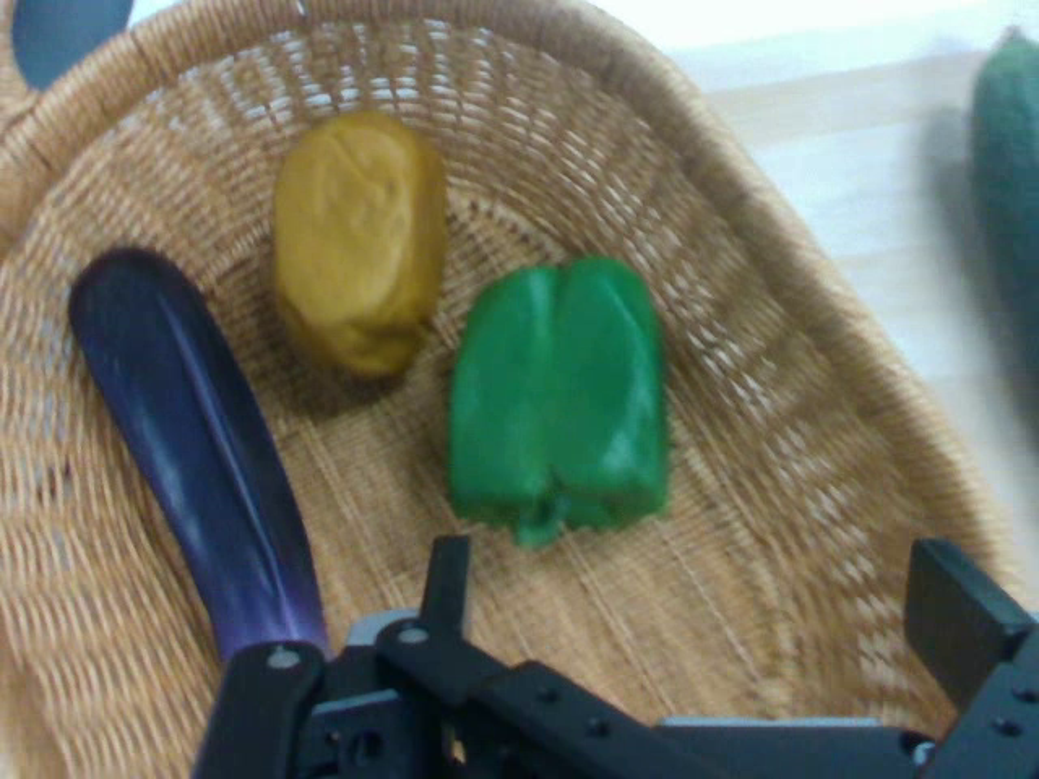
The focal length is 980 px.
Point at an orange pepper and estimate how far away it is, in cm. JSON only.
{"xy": [359, 236], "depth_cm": 30.0}
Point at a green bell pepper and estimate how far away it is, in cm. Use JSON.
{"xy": [560, 400], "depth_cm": 27.4}
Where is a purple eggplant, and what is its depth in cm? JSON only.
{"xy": [195, 447], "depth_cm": 31.2}
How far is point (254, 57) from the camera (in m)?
0.33
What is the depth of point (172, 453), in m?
0.31
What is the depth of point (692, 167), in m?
0.29
